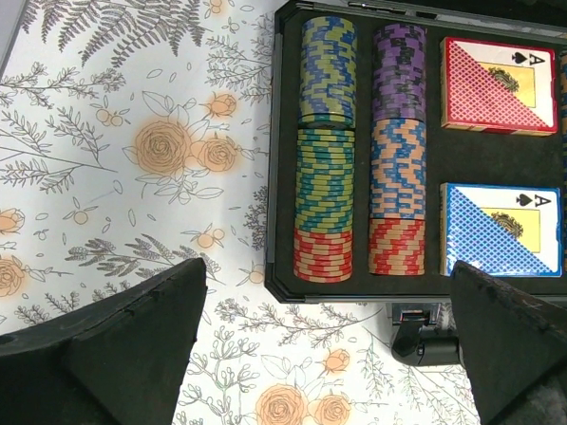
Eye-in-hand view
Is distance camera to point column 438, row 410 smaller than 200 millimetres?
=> no
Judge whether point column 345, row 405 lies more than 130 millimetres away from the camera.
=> yes
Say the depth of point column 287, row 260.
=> 271 millimetres
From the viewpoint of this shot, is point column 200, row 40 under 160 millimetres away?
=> no
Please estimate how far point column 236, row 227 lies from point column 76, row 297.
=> 123 millimetres
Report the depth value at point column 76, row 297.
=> 309 millimetres
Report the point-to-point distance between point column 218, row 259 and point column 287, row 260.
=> 70 millimetres
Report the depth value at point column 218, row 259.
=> 318 millimetres
